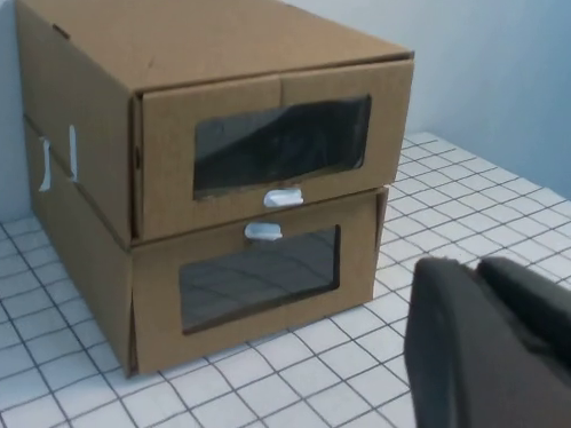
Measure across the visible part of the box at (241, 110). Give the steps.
Real span ≈ 38.9 cm
Edge pixels: (34, 123), (407, 100)
Span in pixels = sqrt((407 - 34)^2 + (123 - 100)^2) = 374 px
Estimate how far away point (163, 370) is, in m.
0.634
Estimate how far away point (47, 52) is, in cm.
67.7
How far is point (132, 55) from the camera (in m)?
0.584
